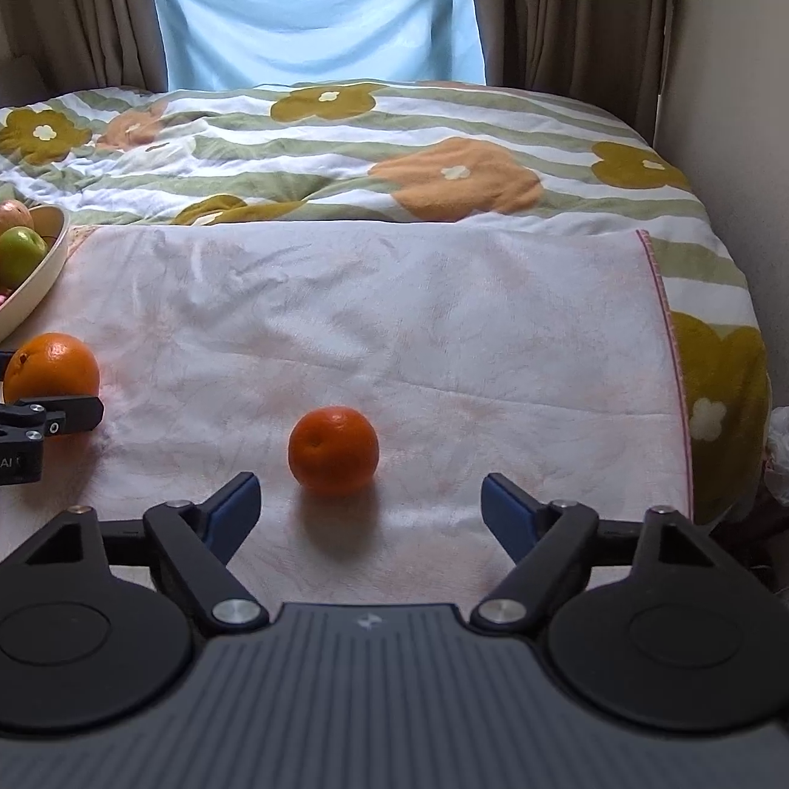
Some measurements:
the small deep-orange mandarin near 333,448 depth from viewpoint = 16.6 centimeters
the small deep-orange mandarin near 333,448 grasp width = 3.5 centimeters
